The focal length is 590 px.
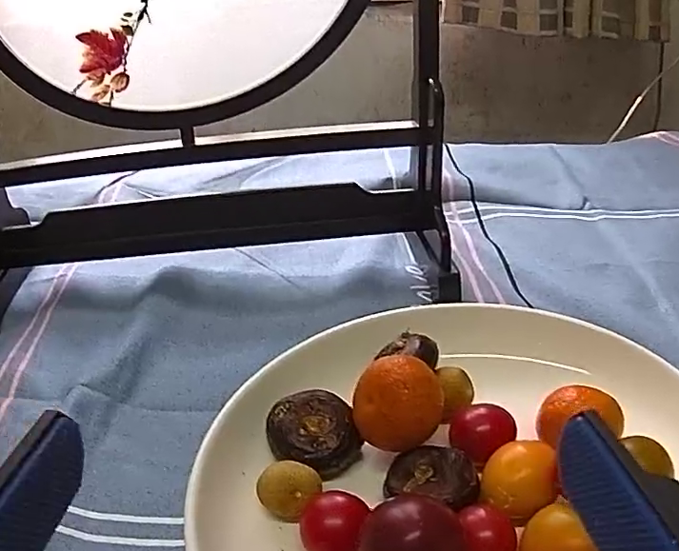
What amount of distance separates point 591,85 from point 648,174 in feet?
1.91

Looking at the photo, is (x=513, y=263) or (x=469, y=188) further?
(x=469, y=188)

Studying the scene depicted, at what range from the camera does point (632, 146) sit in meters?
0.66

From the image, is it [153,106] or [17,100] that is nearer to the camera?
[153,106]

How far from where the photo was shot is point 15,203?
54.6cm

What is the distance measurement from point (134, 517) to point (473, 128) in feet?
3.39

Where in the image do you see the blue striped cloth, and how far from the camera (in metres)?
(662, 239), 0.465 metres

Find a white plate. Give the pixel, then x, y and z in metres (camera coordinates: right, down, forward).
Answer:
[661,400], at (0.171, 0.067, 0.272)

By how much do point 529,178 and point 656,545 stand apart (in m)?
0.54

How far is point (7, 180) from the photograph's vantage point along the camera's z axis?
379 millimetres

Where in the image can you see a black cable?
[495, 247]

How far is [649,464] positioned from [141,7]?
38.7cm

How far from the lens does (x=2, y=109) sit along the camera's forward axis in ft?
3.39

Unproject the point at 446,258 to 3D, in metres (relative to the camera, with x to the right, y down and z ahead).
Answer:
(0.073, -0.012, 0.397)

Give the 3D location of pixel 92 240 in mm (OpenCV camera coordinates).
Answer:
(-185, -26, 413)

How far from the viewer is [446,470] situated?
0.788 feet

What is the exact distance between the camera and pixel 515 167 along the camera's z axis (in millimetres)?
601

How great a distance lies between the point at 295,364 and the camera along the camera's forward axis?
30.1cm

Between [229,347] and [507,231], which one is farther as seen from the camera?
[507,231]

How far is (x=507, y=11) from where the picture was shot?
2.842 feet
